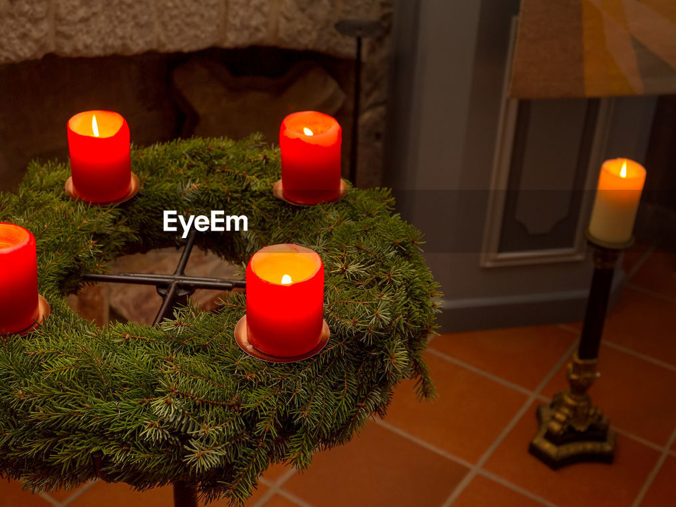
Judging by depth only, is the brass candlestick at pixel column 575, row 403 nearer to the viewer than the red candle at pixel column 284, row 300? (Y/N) N
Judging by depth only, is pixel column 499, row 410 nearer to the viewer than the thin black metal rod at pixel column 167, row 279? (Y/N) N
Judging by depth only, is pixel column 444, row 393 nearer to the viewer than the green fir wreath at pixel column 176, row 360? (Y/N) N
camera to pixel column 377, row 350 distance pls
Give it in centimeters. 139.7 cm
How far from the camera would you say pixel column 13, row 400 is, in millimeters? 1311 mm
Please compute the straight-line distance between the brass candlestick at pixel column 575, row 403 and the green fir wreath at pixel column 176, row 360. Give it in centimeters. 107.7 cm
